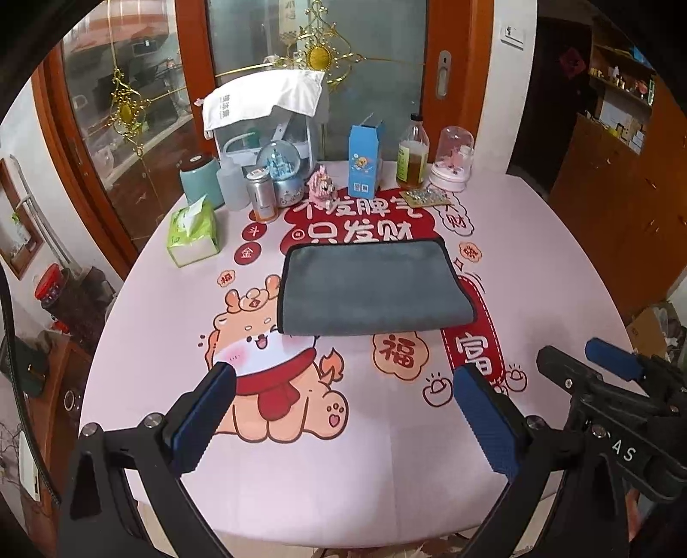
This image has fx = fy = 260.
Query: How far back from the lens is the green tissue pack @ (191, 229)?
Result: ~44.2 centimetres
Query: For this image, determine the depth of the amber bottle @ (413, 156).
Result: ~54.8 centimetres
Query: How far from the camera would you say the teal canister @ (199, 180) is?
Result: ~51.7 centimetres
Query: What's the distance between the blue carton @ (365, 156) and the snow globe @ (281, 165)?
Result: ~18.2 centimetres
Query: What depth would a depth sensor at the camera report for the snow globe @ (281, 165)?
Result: ~52.2 centimetres
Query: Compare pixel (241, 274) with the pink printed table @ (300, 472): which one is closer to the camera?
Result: The pink printed table @ (300, 472)
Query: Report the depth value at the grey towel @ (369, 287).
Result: ~41.3 centimetres
